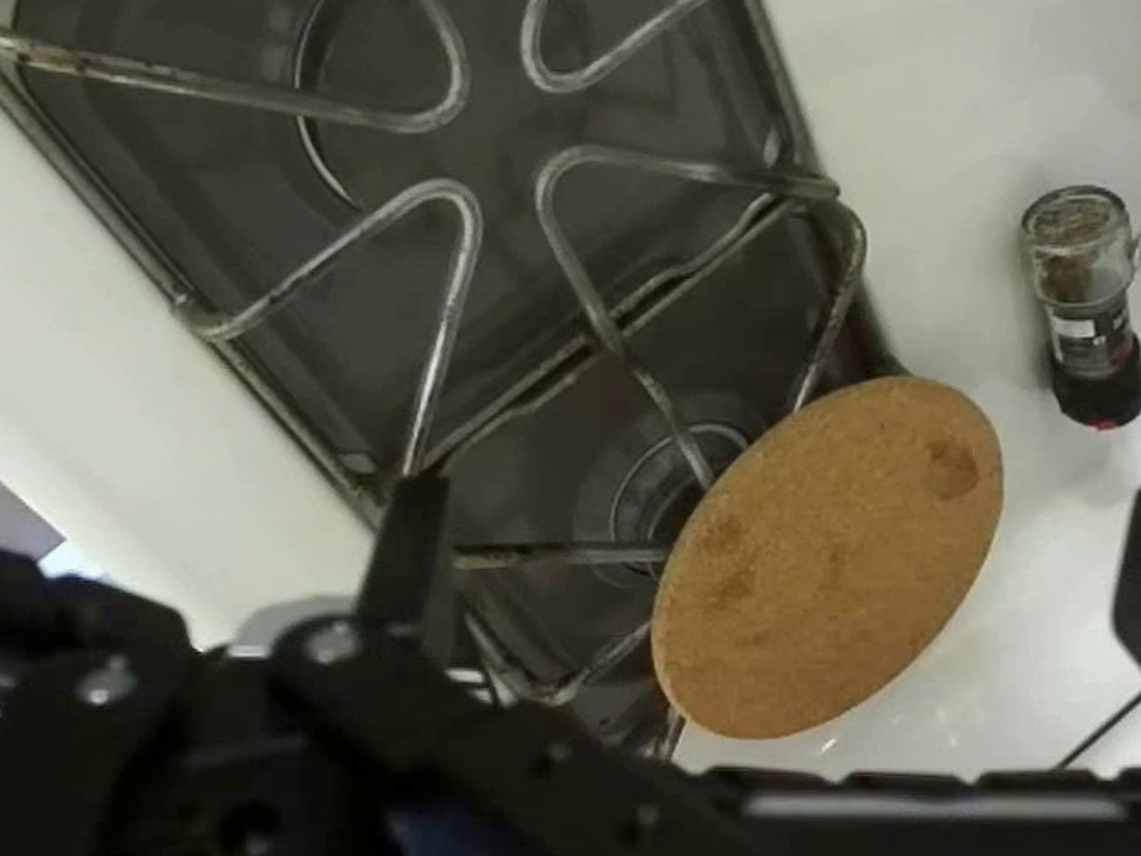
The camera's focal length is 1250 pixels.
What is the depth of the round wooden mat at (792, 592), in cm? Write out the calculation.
Real span ~ 17.8 cm
Edge pixels: (675, 709), (977, 408)
Span in pixels = sqrt((977 - 675)**2 + (709 - 408)**2) = 426 px
Distance = focal length * real span / span in pixels = 1250 * 17.8 / 426 = 52.2 cm
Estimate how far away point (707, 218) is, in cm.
47.0
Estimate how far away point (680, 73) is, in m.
0.443
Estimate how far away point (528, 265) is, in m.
0.450
